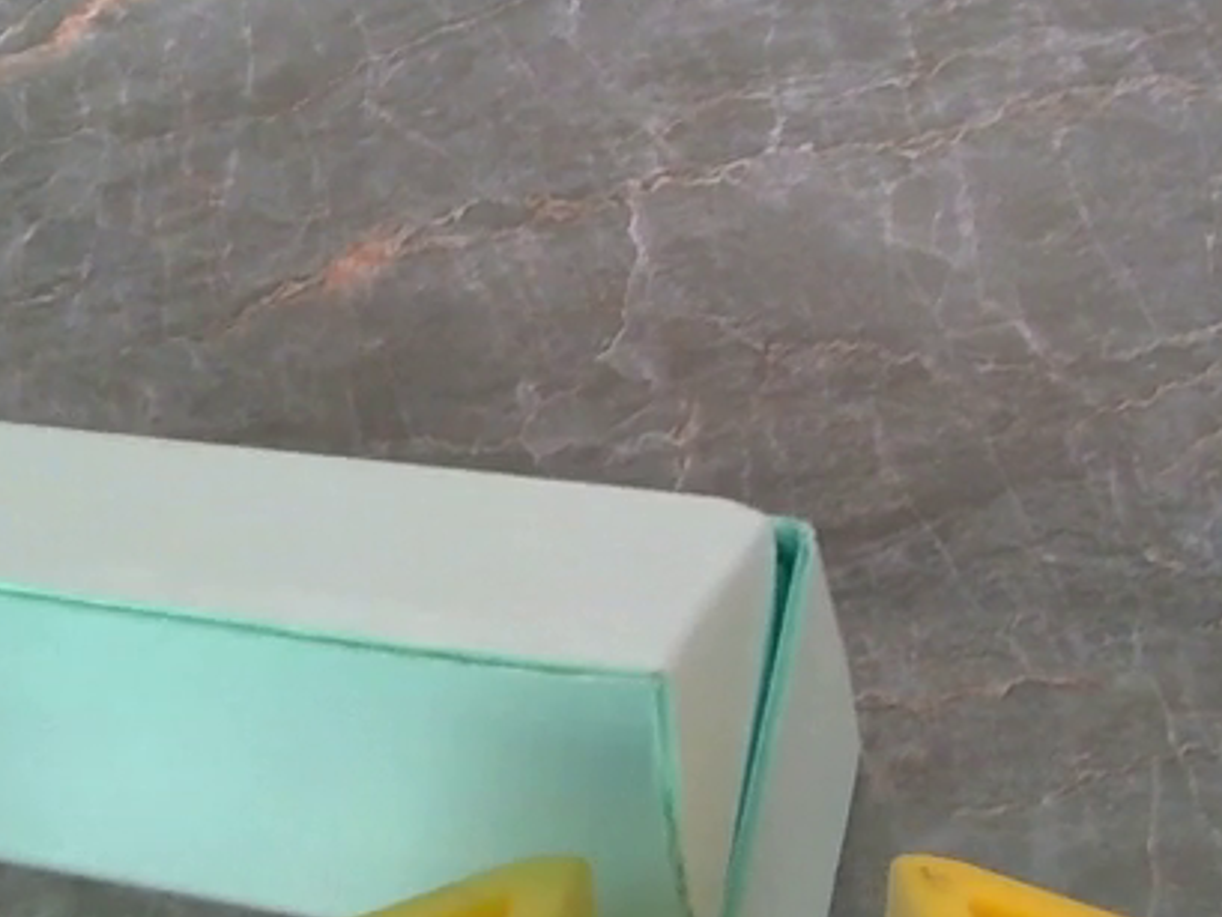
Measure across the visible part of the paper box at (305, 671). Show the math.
Real size ≈ 4.4 cm
Opposite edges: (279, 910), (328, 461)
Size in the image = √((328 - 279)² + (910 - 461)²) = 452 px
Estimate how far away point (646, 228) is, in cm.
25.2
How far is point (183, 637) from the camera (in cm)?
9.5
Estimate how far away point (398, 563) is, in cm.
9.7
